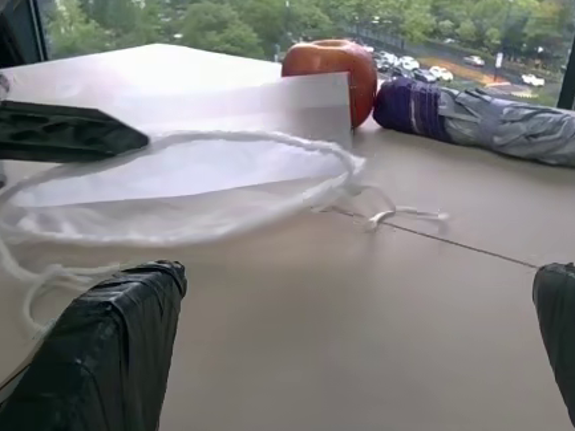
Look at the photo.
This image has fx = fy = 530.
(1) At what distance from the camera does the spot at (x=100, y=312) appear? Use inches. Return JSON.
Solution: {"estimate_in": 2.9}
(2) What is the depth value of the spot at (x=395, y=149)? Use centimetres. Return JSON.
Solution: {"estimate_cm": 49.5}
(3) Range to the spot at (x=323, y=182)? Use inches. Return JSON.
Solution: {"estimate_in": 13.9}
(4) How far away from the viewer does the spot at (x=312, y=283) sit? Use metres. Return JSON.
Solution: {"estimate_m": 0.290}
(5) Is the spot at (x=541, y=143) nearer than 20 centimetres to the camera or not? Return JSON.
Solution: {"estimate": false}
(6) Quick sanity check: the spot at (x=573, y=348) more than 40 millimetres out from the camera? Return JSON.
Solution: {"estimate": true}
